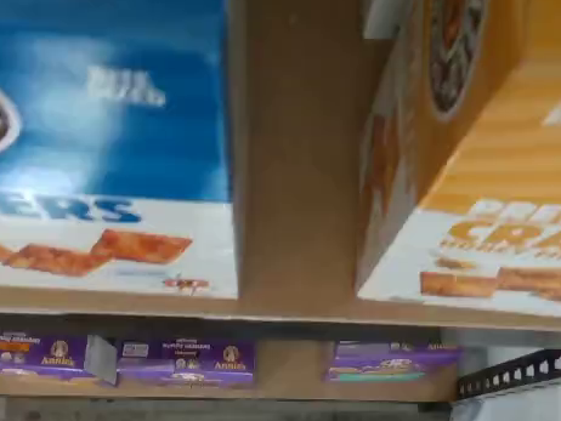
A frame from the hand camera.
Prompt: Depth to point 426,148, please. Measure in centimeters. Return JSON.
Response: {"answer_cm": 18.7}

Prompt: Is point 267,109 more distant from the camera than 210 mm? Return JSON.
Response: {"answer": true}

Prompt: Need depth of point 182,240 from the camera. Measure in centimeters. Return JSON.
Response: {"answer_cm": 22.9}

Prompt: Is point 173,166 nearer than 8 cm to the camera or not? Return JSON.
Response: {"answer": false}

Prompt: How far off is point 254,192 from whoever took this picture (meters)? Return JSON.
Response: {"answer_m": 0.333}

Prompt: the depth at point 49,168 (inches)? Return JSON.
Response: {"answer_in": 6.9}

